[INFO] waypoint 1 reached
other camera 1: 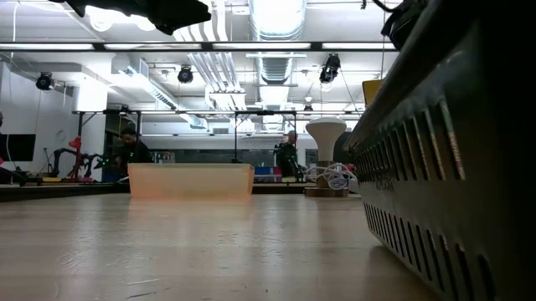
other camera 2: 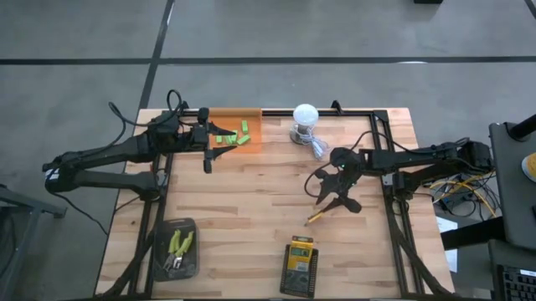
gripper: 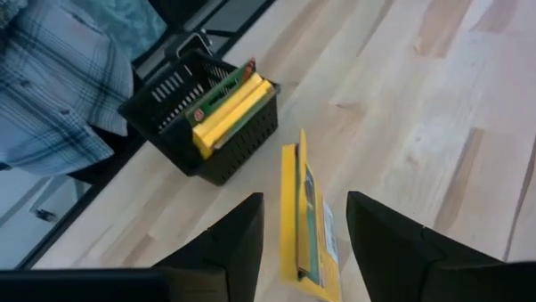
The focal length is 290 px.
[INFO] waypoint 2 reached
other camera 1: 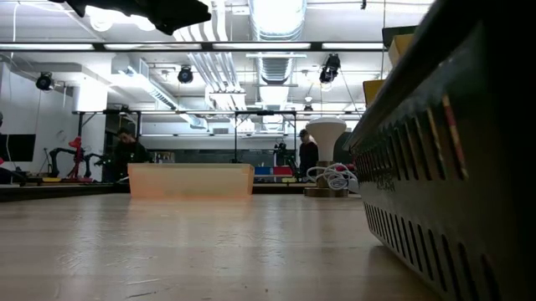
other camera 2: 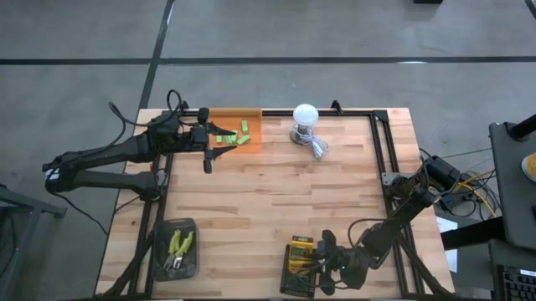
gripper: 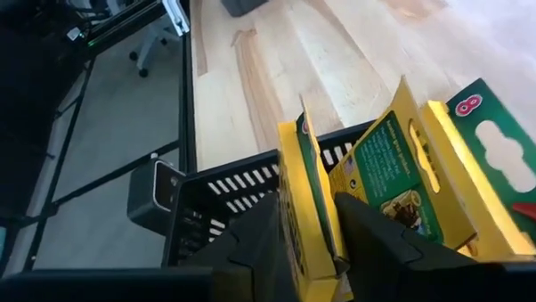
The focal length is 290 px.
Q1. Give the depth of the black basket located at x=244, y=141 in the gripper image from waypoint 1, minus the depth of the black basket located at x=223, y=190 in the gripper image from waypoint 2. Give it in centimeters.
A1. 5.7

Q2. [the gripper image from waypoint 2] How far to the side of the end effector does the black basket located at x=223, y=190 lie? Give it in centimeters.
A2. 5.4 to the left

